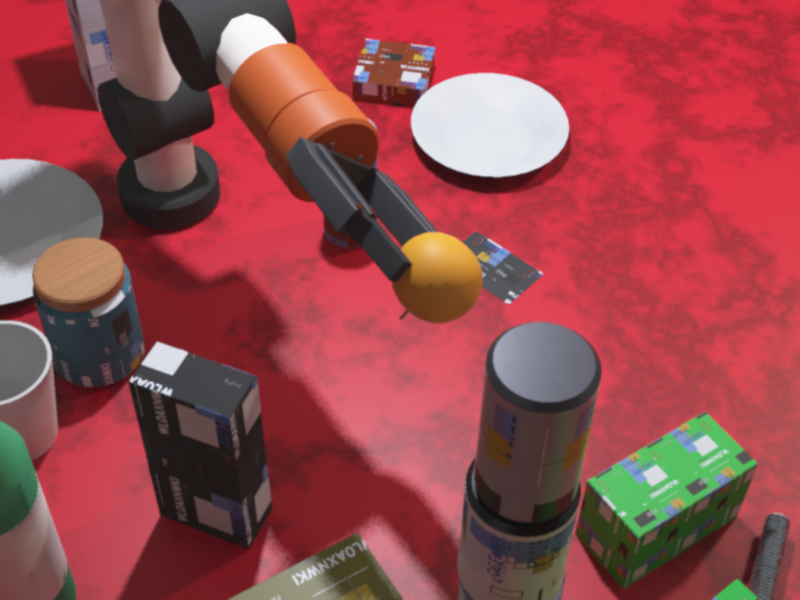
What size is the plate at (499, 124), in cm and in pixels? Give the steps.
Actual size ≈ 16.6 cm
Endpoints: (411, 124), (567, 124)
Size in pixels = 567 - 411 = 156 px
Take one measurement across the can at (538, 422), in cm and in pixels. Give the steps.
Actual size ≈ 6.3 cm
Endpoints: (480, 411), (588, 432)
Size in pixels = √((588 - 480)² + (432 - 411)²) = 110 px
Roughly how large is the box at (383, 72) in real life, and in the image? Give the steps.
Actual size ≈ 8.1 cm
Endpoints: (356, 69), (430, 78)
Size in pixels = √((430 - 356)² + (78 - 69)²) = 75 px
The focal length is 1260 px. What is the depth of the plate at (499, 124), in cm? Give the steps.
Distance from the camera = focal length × actual size / size in pixels = 1260 × 16.6 / 156 = 134.1 cm
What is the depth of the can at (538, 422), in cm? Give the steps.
Distance from the camera = focal length × actual size / size in pixels = 1260 × 6.3 / 110 = 72.2 cm
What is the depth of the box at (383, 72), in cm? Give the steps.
Distance from the camera = focal length × actual size / size in pixels = 1260 × 8.1 / 75 = 136.1 cm
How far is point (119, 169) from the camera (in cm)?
126.9
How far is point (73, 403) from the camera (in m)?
1.115
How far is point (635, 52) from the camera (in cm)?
146.1
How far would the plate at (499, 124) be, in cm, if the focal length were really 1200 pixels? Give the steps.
Distance from the camera = focal length × actual size / size in pixels = 1200 × 16.6 / 156 = 127.7 cm
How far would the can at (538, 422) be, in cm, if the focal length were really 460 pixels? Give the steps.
Distance from the camera = focal length × actual size / size in pixels = 460 × 6.3 / 110 = 26.3 cm
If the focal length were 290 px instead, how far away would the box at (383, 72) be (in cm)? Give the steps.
Distance from the camera = focal length × actual size / size in pixels = 290 × 8.1 / 75 = 31.3 cm
